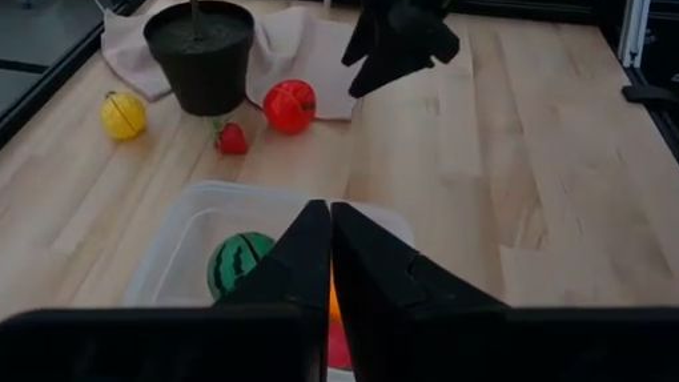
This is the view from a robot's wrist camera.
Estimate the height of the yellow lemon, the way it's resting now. Its top is 4.0 cm up.
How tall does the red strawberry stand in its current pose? Its top is 2.5 cm up.
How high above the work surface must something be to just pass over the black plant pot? Its top is 9.4 cm up.
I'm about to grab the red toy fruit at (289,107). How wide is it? Close to 5.5 cm.
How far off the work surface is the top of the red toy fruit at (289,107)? Its top is 5.1 cm up.
